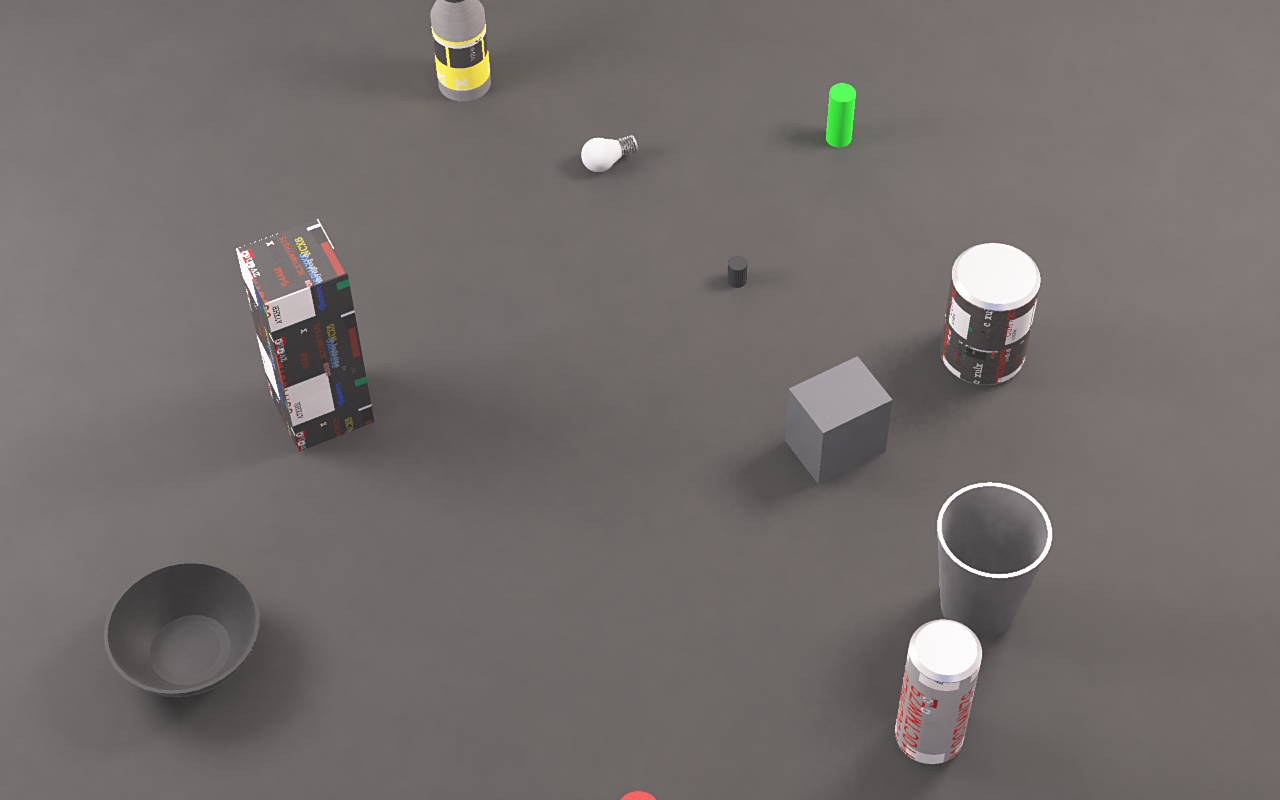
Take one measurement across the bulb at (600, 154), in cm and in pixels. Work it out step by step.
Actual span ≈ 5.4 cm
Edge pixels: (581, 156), (636, 151)
Span in the image = √((636 − 581)² + (156 − 151)²) = 55 px
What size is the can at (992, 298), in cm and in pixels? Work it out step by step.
Actual span ≈ 12.5 cm
Edge pixels: (978, 384), (1001, 244)
Span in the image = √((1001 − 978)² + (384 − 244)²) = 142 px
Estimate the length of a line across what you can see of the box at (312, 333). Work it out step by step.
Actual span ≈ 8.2 cm
Edge pixels: (260, 346), (356, 323)
Span in the image = √((356 − 260)² + (346 − 323)²) = 99 px
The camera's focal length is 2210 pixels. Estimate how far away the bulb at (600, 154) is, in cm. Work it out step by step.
Depth = focal length × actual span ÷ span in the image = 2210 × 5.4 ÷ 55 = 217.0 cm
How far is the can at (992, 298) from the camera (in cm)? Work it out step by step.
Depth = focal length × actual span ÷ span in the image = 2210 × 12.5 ÷ 142 = 194.5 cm
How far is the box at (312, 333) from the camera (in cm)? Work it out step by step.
Depth = focal length × actual span ÷ span in the image = 2210 × 8.2 ÷ 99 = 183.1 cm
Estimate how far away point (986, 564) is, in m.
1.793
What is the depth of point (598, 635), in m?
1.776
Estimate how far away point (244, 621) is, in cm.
176.6
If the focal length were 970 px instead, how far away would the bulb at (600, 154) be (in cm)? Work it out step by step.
Depth = focal length × actual span ÷ span in the image = 970 × 5.4 ÷ 55 = 95.2 cm
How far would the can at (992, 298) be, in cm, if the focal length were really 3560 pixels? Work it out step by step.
Depth = focal length × actual span ÷ span in the image = 3560 × 12.5 ÷ 142 = 313.4 cm
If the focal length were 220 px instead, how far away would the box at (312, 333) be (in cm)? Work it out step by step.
Depth = focal length × actual span ÷ span in the image = 220 × 8.2 ÷ 99 = 18.2 cm
